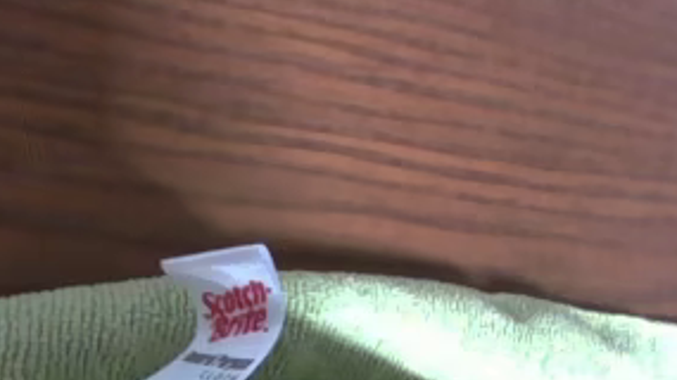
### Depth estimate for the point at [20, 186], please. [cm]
14.4 cm

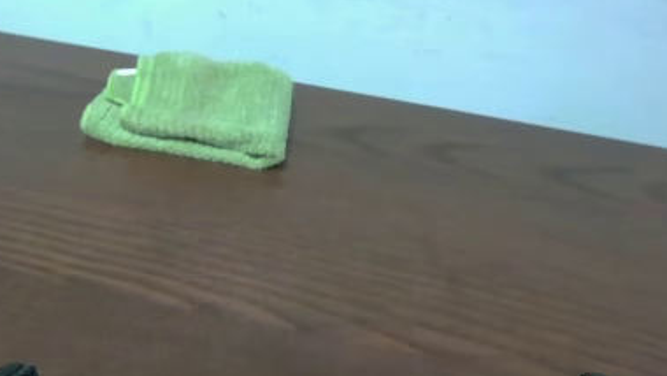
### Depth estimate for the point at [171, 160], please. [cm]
45.9 cm

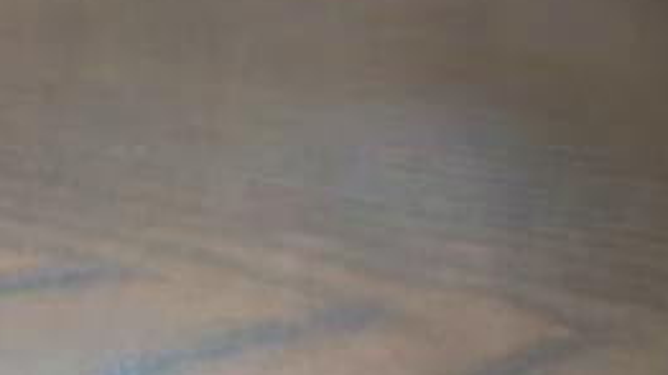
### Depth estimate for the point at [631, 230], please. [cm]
33.3 cm

